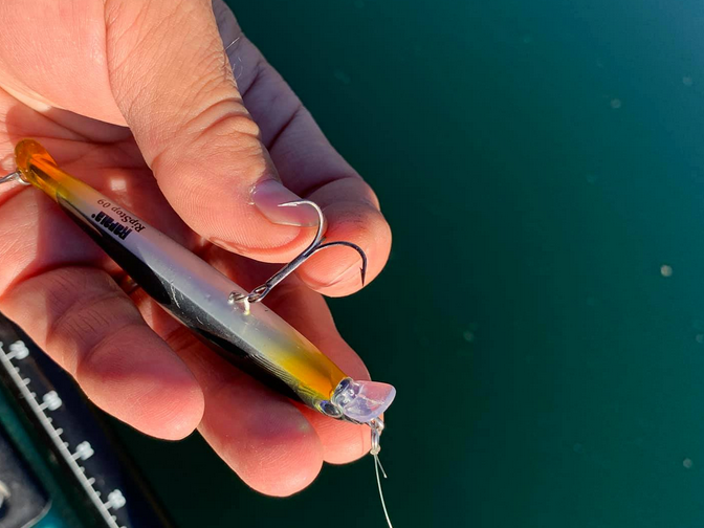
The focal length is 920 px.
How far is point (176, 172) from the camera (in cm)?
19.5
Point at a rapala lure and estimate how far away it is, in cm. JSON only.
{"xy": [201, 292], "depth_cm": 19.8}
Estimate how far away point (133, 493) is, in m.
0.238
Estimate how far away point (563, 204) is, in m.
0.295
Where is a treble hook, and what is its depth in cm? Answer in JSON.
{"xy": [298, 259], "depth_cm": 19.4}
